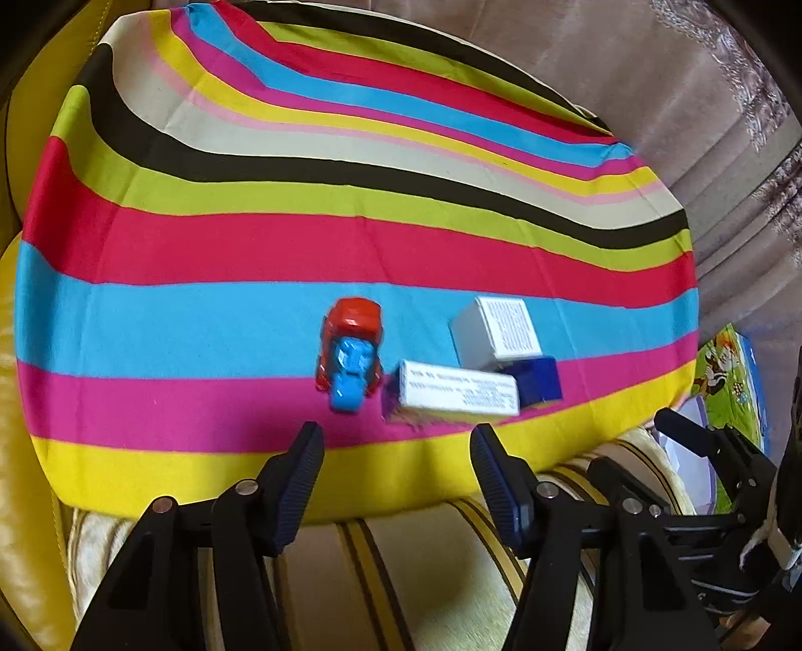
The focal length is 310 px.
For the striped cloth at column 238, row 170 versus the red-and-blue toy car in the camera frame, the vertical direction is up.
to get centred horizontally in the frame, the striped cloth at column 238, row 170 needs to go right.
